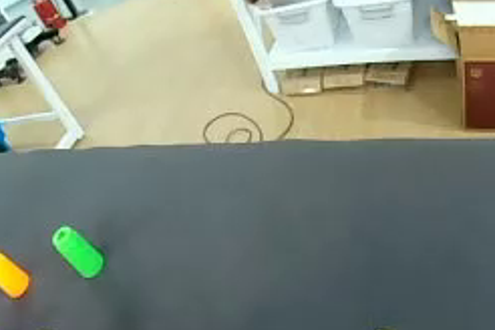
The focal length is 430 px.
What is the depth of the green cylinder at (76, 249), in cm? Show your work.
Real size ~ 6.1 cm
Endpoints: (57, 230), (100, 273)
Apparent size = sqrt((100 - 57)**2 + (273 - 230)**2) = 61 px
Distance = focal length * real size / apparent size = 430 * 6.1 / 61 = 43.0 cm
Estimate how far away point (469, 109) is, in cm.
129.5
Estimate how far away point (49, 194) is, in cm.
55.3
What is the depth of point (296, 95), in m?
1.806
